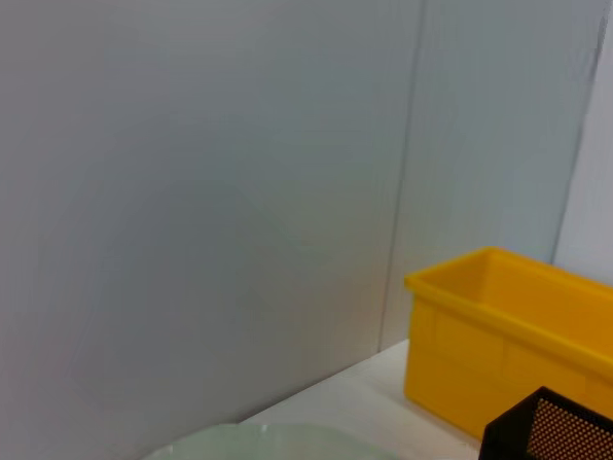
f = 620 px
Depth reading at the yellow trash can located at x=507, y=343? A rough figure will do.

48 cm.

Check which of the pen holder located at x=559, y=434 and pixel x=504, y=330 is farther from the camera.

Pixel x=504, y=330.

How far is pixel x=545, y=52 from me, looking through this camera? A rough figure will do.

73 cm.

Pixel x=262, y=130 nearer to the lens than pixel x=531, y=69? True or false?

True.

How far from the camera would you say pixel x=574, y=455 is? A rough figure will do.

39 cm.

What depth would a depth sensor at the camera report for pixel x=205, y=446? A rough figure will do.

41 cm.

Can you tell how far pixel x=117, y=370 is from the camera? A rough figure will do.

42 cm.

